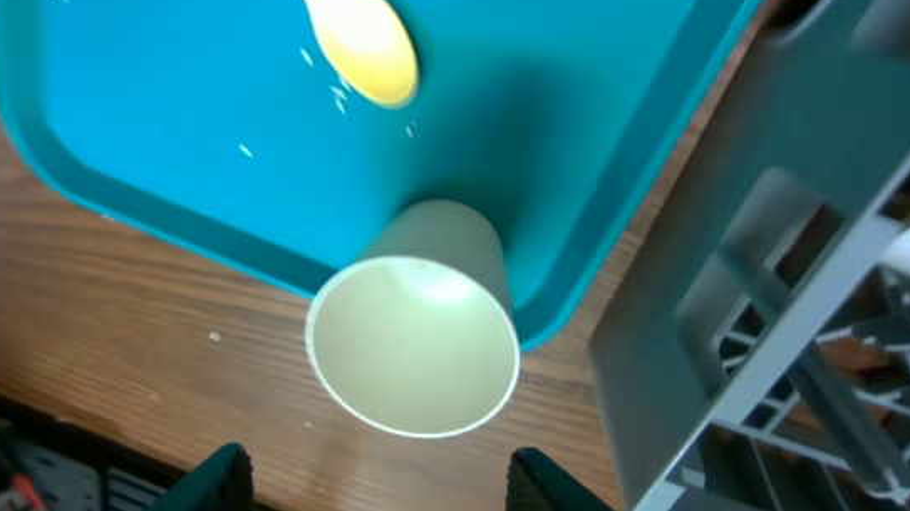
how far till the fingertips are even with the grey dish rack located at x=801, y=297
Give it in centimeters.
4.9 centimeters

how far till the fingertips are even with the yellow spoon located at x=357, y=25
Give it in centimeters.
16.4 centimeters

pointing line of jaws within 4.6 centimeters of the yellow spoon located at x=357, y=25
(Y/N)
N

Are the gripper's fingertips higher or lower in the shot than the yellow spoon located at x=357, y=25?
Lower

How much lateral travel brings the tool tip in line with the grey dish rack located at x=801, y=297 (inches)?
Right: 4.2 inches

